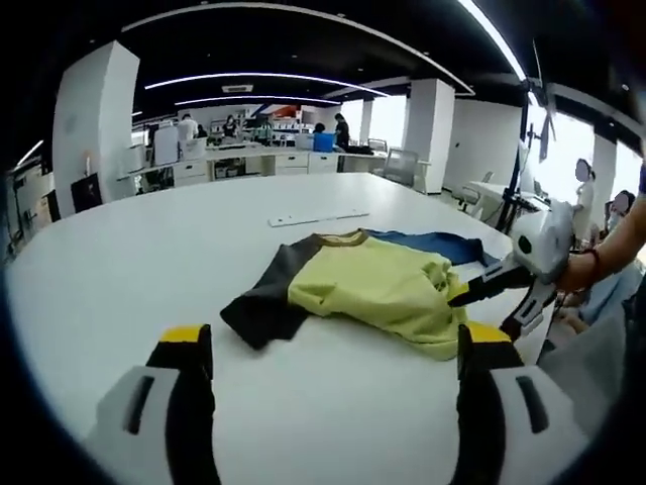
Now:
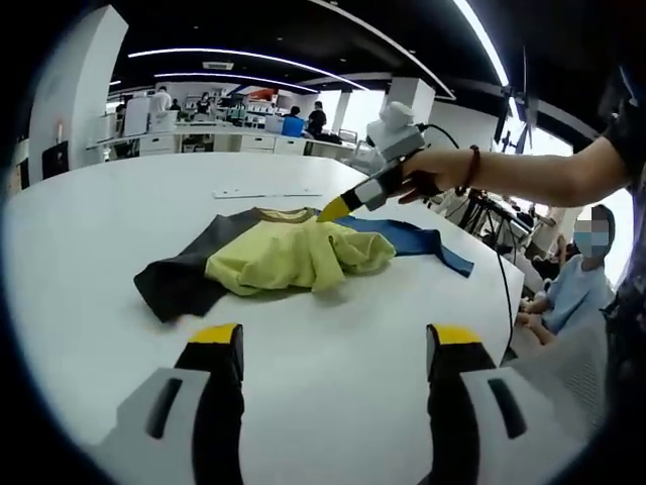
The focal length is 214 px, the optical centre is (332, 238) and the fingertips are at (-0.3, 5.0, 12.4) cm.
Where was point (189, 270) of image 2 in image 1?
[272, 300]
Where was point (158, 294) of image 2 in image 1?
[248, 325]
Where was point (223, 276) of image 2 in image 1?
[306, 302]
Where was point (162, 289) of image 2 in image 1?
[250, 320]
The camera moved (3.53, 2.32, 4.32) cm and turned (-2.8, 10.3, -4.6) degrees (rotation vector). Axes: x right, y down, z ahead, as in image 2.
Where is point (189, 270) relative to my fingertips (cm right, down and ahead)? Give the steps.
Match in image 1: (272, 300)
Lens distortion: too large to triangulate
Estimated depth ≈ 20.1 cm
Right of the camera ≈ -16.3 cm
Down from the camera ≈ 3.6 cm
Offset = (right, down, depth) − fingertips = (-16.3, 3.6, 20.1) − (-0.3, 5.0, 12.4) = (-16.0, -1.4, 7.7) cm
Would closing now pinch that exact spot? no
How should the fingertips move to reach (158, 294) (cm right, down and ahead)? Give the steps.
Match in image 1: (248, 325)
Lens distortion: too large to triangulate
Estimated depth ≈ 16.0 cm
Right of the camera ≈ -17.9 cm
Down from the camera ≈ 5.8 cm
Offset = (right, down, depth) − fingertips = (-17.9, 5.8, 16.0) − (-0.3, 5.0, 12.4) = (-17.6, 0.8, 3.6) cm
Would closing now pinch that exact spot? no
